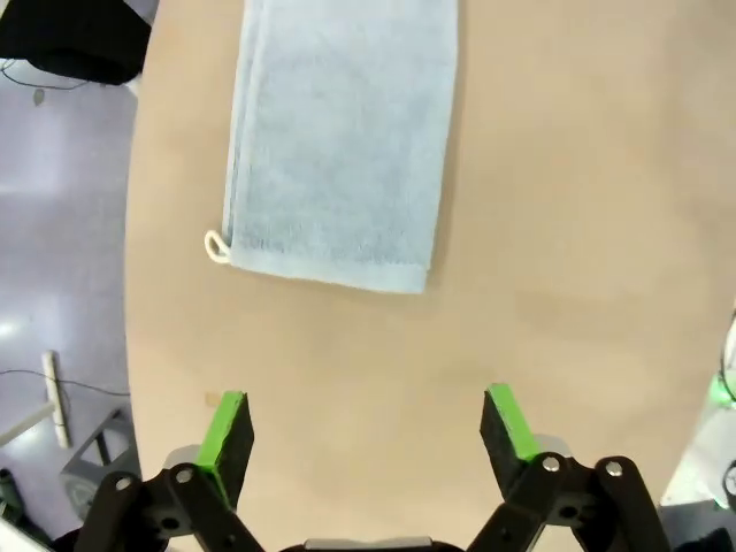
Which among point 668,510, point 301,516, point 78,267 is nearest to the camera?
point 301,516

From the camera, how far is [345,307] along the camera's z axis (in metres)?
0.34

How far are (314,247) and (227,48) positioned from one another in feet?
0.62

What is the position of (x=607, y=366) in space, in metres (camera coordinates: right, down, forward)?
(0.214, 0.073, 0.323)

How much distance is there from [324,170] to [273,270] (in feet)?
0.30

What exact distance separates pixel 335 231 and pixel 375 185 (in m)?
0.05

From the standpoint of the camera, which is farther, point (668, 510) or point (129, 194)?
point (668, 510)

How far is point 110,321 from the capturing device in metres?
1.38

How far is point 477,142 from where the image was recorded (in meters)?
0.30

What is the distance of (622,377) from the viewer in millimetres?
323

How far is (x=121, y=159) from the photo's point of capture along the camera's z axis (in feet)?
4.09

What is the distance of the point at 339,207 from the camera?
32.0 cm

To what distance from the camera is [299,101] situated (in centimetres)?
30.5

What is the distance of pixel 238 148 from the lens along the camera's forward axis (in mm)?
319

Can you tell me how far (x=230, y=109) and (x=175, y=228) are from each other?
0.11 m

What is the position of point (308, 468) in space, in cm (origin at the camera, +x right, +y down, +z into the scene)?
(-5.6, 17.9, 37.4)

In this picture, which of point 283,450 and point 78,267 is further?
point 78,267

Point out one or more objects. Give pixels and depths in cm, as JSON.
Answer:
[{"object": "towel", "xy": [339, 138], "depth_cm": 30.9}]
